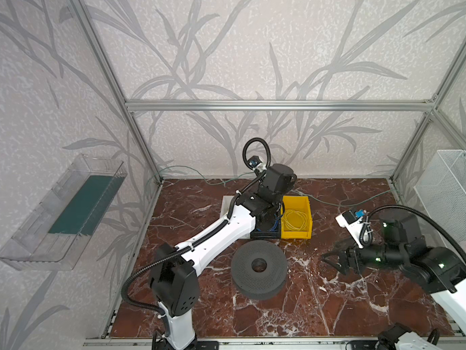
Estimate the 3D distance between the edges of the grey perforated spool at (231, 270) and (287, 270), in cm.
19.4
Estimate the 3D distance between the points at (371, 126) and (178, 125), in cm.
82.6
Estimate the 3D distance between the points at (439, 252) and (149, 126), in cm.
108.6
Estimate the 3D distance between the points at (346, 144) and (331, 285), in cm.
63.0
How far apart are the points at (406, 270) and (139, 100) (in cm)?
104.1
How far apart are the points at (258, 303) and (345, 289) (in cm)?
31.4
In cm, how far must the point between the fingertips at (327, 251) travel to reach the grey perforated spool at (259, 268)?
34.7
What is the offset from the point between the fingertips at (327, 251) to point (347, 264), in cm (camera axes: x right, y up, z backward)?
2.1, -1.0, 9.5
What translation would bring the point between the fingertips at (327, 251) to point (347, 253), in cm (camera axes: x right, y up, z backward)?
1.9, 1.7, 10.1
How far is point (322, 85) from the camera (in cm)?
93.0
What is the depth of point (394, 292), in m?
0.881
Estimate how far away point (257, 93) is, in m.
0.953
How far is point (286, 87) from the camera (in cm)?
94.0
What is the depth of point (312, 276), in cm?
91.6
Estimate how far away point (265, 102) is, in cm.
97.0
